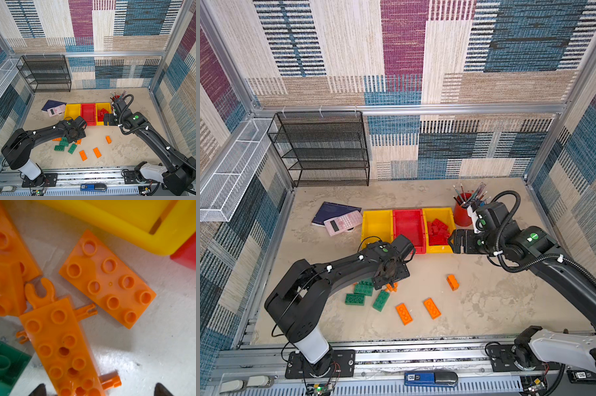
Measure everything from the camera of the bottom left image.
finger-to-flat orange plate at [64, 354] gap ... 3.3 cm
